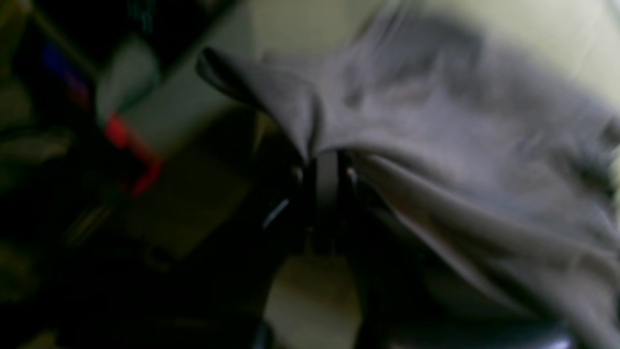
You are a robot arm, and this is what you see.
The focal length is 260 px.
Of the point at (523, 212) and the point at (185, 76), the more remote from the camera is the point at (523, 212).
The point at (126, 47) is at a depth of 21.0 centimeters.
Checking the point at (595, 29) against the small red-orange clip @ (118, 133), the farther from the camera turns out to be the point at (595, 29).
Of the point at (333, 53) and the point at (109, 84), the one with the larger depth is the point at (333, 53).
